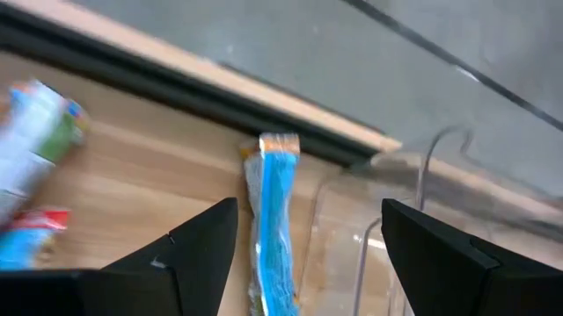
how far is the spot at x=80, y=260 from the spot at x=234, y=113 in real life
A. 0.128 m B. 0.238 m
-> A. 0.128 m
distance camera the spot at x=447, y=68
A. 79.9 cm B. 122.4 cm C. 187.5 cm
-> B. 122.4 cm
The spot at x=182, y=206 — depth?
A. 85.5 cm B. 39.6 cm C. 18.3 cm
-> C. 18.3 cm
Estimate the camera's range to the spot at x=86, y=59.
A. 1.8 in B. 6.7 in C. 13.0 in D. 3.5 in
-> B. 6.7 in
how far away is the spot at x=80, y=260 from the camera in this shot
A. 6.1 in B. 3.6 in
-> A. 6.1 in
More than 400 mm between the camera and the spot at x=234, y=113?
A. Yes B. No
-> B. No
